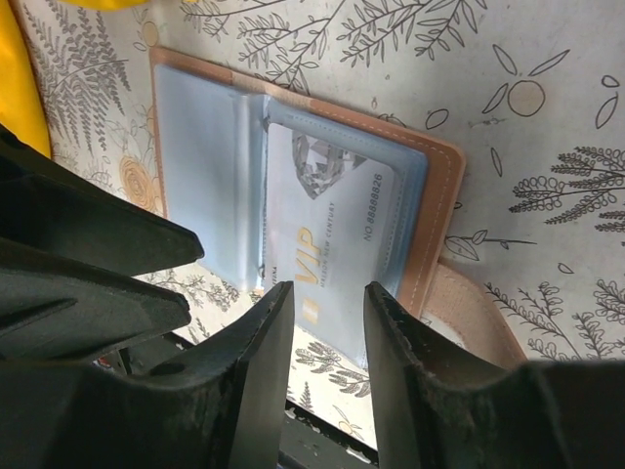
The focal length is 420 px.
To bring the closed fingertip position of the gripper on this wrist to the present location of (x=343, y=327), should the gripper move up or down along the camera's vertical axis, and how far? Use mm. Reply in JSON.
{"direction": "down", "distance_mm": 20}

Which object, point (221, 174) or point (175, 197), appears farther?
point (175, 197)

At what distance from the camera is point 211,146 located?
193mm

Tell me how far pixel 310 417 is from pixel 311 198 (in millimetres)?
139

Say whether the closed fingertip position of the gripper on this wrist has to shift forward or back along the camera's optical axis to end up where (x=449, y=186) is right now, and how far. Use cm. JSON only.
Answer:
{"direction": "back", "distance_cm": 2.0}

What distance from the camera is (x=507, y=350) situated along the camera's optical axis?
0.136 metres

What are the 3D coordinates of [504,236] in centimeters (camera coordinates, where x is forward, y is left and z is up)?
(12.5, -5.8, -0.1)

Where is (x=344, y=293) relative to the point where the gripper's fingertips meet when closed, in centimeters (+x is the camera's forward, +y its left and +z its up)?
(2.1, -0.7, -0.4)

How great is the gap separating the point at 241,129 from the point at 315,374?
0.126m

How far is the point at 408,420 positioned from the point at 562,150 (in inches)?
3.27

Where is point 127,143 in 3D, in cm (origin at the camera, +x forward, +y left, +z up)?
(25.6, 11.0, 5.4)

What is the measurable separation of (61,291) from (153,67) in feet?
0.401

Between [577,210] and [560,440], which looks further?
[577,210]

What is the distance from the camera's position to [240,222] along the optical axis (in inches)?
7.70

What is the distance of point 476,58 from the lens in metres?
0.112

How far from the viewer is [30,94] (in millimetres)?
308

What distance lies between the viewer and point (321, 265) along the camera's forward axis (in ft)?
0.562

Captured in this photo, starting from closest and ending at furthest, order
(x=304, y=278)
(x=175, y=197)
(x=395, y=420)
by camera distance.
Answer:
(x=395, y=420) → (x=304, y=278) → (x=175, y=197)

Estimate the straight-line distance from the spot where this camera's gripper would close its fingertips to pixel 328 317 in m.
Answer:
0.036

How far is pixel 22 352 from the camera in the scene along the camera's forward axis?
14.6 centimetres

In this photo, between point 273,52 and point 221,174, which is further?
point 221,174

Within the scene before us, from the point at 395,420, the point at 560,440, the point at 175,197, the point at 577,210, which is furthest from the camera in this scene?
the point at 175,197

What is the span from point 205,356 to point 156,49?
0.171 meters

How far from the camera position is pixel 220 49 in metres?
0.175

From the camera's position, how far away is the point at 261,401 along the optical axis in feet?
0.274

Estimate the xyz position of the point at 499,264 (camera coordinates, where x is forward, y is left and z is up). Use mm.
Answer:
(129, -58, -9)

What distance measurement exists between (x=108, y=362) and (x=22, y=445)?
448mm
